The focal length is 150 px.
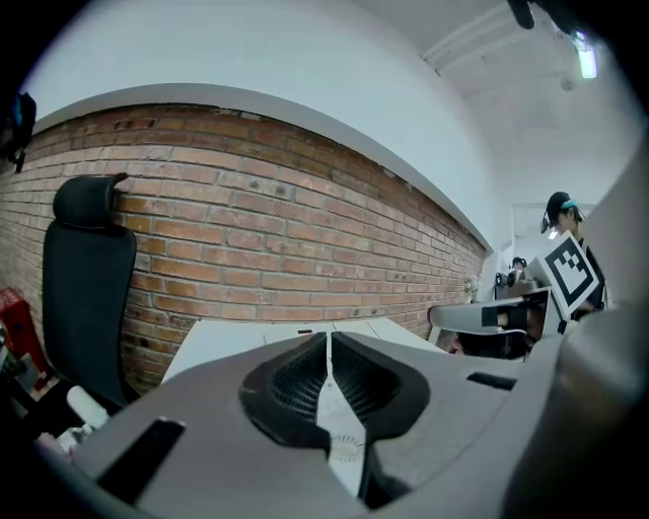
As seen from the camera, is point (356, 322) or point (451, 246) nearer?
point (356, 322)

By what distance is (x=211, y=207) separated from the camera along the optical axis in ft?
1.271

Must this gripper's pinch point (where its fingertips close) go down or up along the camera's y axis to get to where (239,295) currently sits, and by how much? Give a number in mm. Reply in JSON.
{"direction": "down", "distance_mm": 68}

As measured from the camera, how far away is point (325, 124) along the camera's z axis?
1.285 ft

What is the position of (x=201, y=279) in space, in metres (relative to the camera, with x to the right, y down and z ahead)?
(-0.384, 0.066, 0.395)

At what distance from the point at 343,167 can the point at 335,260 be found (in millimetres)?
362

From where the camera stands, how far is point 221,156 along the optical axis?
0.375 metres

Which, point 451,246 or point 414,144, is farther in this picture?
point 451,246

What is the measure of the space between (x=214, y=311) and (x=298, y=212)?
432 millimetres

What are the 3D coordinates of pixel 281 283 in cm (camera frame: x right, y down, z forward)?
(-14.9, 8.6, 50.2)

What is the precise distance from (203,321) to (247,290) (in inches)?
7.17

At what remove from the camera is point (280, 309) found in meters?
0.508

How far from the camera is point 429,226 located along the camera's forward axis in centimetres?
81.2

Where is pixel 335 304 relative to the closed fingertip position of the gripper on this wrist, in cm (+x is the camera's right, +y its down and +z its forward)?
(3.0, 13.4, 48.6)

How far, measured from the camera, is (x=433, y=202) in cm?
81.3

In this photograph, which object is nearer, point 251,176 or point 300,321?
point 251,176

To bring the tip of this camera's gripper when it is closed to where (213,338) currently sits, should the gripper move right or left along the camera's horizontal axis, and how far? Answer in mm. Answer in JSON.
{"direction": "left", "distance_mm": 316}

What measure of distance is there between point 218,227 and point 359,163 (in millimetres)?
576

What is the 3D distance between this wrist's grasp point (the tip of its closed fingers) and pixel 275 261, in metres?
0.416

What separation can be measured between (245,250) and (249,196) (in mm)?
172

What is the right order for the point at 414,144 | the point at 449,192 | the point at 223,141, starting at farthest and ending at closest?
the point at 449,192 → the point at 414,144 → the point at 223,141

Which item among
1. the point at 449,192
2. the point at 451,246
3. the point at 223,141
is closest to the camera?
the point at 223,141

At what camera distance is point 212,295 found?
41.3 cm

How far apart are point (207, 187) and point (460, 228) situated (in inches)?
64.04

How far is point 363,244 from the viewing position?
0.622m

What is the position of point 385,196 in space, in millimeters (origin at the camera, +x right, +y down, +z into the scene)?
(274, -283, 645)

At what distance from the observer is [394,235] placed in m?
0.693
